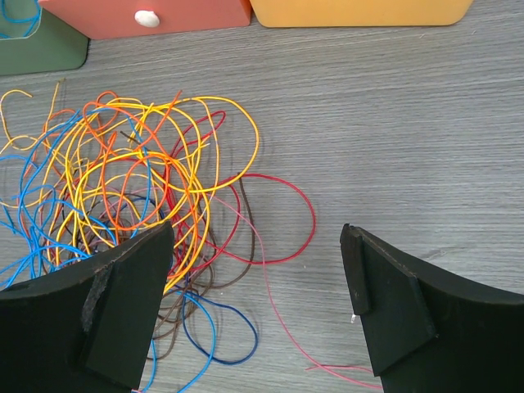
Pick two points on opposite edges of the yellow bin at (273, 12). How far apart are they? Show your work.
Actual size ≈ 17.0 cm
Edge pixels: (255, 13), (465, 13)
Size in pixels = 465 - 255 = 210 px
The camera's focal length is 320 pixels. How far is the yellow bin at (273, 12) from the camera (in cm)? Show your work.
Depth = focal length · actual size / size in pixels = 320 · 17.0 / 210 = 25.9 cm
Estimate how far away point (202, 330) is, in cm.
27.6
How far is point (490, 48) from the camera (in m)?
0.255
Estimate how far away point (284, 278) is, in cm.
26.7
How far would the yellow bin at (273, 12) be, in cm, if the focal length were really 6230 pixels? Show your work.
Depth = focal length · actual size / size in pixels = 6230 · 17.0 / 210 = 504.3 cm
